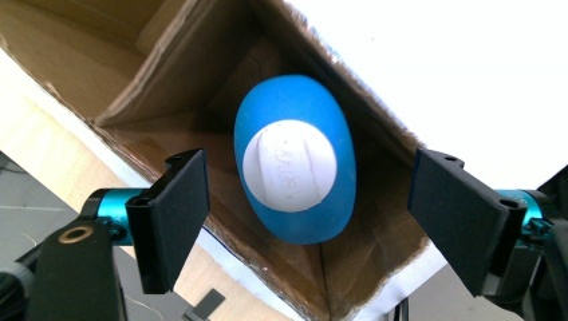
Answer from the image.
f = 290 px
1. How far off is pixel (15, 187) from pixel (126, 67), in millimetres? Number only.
1275
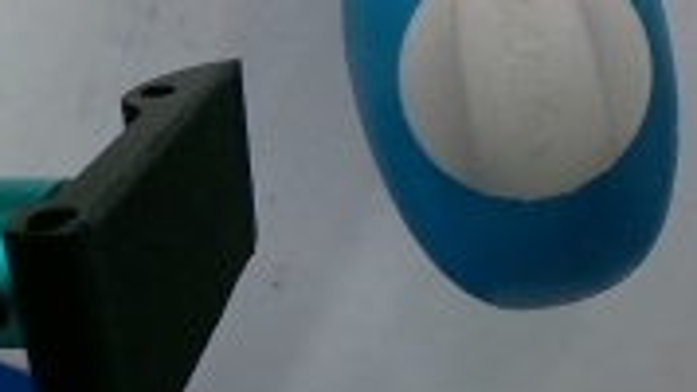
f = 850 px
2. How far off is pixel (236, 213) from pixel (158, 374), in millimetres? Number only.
30
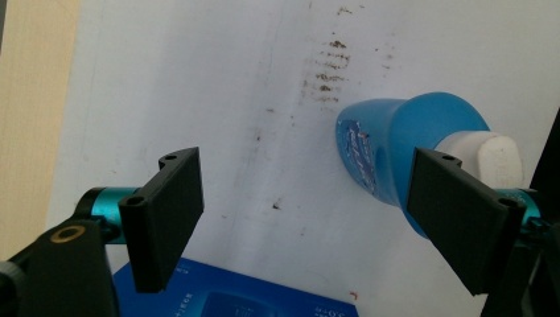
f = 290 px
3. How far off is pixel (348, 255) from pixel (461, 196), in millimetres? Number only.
263
